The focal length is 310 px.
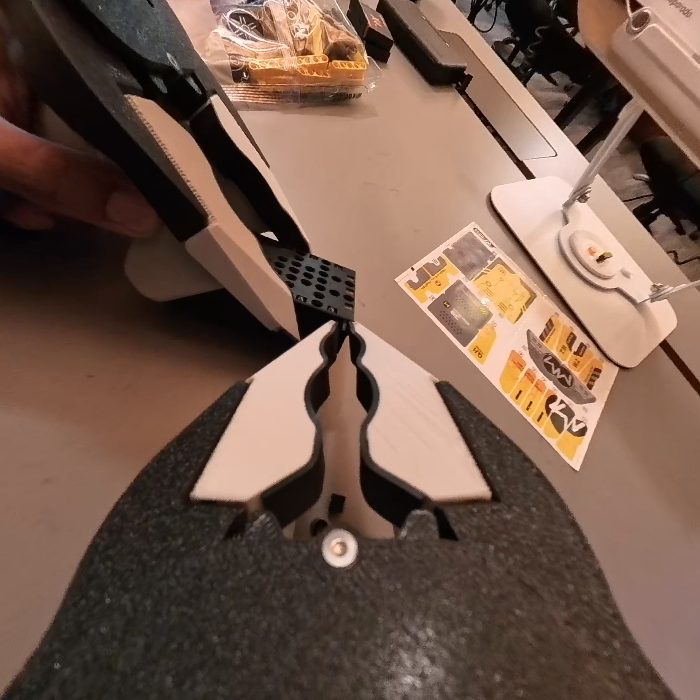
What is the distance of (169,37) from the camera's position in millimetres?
122

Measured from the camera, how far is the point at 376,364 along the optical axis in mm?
105

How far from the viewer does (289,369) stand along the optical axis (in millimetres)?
102

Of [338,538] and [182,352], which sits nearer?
[338,538]

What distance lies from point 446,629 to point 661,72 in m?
0.318

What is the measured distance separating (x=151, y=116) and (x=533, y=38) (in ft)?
7.126

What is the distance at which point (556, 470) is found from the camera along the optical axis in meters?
0.214

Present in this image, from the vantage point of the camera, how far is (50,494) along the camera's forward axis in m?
0.124

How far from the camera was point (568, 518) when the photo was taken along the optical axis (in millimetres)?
60

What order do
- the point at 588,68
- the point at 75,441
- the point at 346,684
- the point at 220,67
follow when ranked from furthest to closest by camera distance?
the point at 588,68, the point at 220,67, the point at 75,441, the point at 346,684

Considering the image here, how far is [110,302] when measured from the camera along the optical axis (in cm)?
16.1

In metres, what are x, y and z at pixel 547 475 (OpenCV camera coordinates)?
(0.137, 0.087, 0.210)

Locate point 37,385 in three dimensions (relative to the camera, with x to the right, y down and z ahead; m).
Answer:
(-0.141, 0.016, 0.137)

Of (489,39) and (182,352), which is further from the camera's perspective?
(489,39)

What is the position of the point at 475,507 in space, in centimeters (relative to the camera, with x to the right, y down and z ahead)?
(2.6, 3.3, 6.2)

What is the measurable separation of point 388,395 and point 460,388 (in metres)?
0.142

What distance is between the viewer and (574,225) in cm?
34.7

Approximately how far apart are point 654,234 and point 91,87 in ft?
10.374

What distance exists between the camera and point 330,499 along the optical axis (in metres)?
0.156

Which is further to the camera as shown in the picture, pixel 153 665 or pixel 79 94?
pixel 79 94

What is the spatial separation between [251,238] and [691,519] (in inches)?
14.70

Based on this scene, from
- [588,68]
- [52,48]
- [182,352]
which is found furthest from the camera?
[588,68]

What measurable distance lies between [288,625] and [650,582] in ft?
0.945
